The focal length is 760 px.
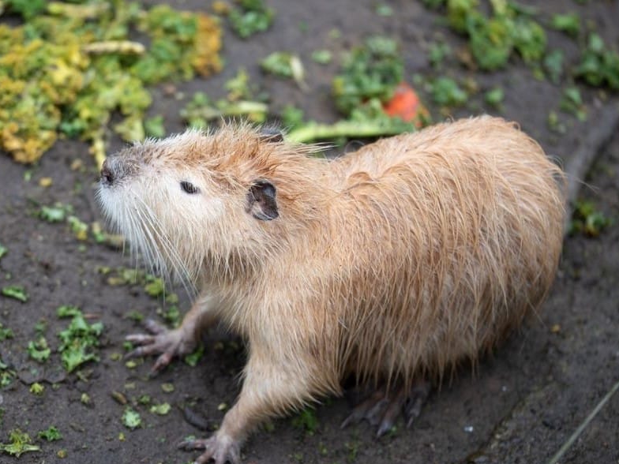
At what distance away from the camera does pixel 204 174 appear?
3.32 metres

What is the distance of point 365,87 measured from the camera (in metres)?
5.40

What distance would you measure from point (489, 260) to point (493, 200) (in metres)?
0.29

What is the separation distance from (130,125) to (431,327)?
2.44m

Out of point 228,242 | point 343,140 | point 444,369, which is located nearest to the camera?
point 228,242

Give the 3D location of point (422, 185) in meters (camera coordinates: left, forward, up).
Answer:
(-0.52, 3.50, 0.22)

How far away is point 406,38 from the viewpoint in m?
5.93

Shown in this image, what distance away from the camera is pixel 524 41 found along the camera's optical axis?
6083mm

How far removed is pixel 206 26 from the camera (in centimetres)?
551

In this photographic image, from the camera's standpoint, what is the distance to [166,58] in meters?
5.28

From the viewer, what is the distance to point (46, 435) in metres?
3.46

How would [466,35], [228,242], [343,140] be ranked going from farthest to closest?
1. [466,35]
2. [343,140]
3. [228,242]

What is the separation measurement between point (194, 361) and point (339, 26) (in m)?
3.08

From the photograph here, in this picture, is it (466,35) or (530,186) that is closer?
(530,186)

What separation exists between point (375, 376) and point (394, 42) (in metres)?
2.95

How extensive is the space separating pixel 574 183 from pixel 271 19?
252 centimetres

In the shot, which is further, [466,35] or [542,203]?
[466,35]

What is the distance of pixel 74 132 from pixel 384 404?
2.56 meters

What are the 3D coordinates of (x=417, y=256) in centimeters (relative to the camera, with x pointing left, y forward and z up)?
(-49, 345, -11)

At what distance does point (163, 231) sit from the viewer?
10.9ft

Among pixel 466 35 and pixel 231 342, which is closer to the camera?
pixel 231 342

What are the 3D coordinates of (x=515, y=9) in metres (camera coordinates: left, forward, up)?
(-1.70, 6.30, 1.83)

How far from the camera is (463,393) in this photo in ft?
13.5
